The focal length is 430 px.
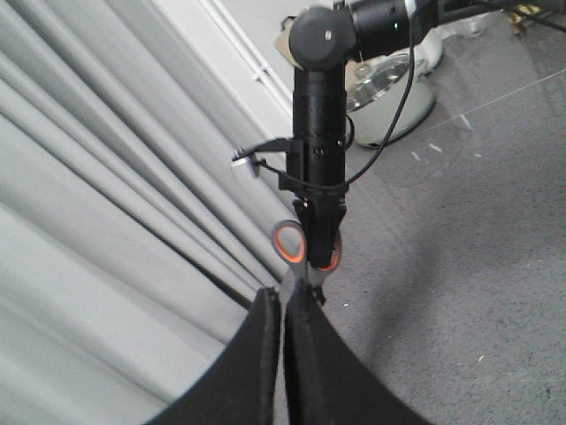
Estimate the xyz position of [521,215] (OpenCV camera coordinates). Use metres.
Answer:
(0.369, 0.032, 0.684)

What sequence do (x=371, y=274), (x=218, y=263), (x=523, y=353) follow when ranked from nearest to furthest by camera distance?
(x=523, y=353) < (x=371, y=274) < (x=218, y=263)

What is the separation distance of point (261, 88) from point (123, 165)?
1.489 ft

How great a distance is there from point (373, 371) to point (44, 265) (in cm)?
49.7

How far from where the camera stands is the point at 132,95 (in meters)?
0.812

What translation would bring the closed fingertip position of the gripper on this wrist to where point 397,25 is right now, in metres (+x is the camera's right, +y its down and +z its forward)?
(0.103, -0.185, 0.278)

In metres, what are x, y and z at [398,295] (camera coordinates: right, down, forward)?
(0.189, 0.165, 0.720)

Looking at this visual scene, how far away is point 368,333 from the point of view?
699 millimetres

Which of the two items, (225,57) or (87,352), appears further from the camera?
(225,57)

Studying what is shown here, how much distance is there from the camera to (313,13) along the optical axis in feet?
1.311

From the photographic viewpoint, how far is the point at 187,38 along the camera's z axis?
37.72 inches

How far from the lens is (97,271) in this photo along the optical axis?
26.80 inches

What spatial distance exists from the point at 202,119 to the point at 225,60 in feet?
0.678

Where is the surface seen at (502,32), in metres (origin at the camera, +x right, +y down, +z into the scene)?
(0.625, -0.463, 1.255)

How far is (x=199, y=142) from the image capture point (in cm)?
90.8

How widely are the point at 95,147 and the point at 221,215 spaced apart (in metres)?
0.297

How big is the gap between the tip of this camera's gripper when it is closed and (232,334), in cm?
83.1

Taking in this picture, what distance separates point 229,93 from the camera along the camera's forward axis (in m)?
1.020

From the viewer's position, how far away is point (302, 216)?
1.486 feet

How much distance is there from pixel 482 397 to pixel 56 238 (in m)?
0.616

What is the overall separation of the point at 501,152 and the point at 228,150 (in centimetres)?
54.0

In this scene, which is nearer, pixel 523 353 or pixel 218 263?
pixel 523 353

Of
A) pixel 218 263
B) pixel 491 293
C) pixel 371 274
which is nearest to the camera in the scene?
pixel 491 293

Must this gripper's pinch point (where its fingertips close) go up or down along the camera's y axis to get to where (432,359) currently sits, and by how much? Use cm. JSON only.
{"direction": "down", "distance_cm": 18.7}

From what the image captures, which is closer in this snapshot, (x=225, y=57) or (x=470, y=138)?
(x=470, y=138)

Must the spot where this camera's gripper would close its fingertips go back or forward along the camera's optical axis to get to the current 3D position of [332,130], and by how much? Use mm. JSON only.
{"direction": "forward", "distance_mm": 307}

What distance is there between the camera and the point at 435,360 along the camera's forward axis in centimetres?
58.3
